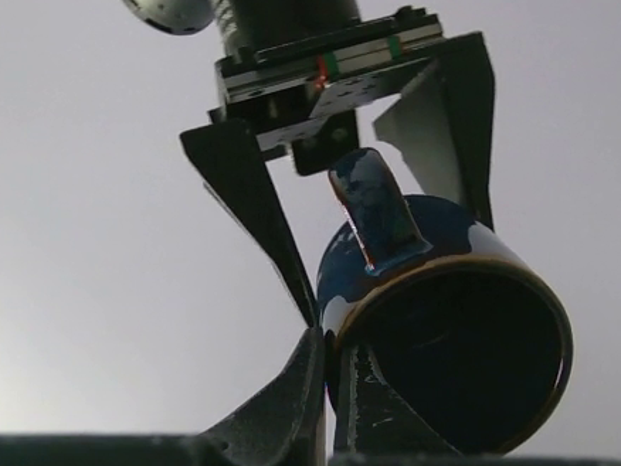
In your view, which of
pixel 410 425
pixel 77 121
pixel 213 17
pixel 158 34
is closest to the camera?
pixel 410 425

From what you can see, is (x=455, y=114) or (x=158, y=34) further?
(x=158, y=34)

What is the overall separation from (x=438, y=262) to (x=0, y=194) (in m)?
0.679

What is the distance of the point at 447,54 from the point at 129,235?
0.531 meters

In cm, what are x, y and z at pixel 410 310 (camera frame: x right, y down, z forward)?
(3.1, 2.4, 16.9)

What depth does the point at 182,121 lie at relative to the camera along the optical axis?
2.013 feet

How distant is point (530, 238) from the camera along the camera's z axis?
57.7cm

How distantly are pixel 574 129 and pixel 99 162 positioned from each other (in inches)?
20.11

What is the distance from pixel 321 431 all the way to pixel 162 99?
0.583 meters

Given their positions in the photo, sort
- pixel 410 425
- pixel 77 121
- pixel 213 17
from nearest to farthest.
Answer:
pixel 410 425 < pixel 213 17 < pixel 77 121

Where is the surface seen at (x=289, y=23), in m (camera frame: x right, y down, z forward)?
(-0.007, -0.076, 0.210)

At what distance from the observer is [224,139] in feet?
0.608

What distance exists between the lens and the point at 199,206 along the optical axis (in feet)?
2.087

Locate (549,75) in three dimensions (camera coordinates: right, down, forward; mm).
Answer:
(243, -160, 554)

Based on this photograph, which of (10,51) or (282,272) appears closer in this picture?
(282,272)

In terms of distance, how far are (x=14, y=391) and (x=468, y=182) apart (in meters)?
0.732

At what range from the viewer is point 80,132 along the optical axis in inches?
25.40

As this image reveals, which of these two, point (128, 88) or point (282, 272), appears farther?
point (128, 88)

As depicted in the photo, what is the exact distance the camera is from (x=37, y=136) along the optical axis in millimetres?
658

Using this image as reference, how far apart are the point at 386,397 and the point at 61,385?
28.59 inches

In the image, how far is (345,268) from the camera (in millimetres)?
149

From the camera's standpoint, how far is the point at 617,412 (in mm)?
564

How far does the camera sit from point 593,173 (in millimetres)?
548
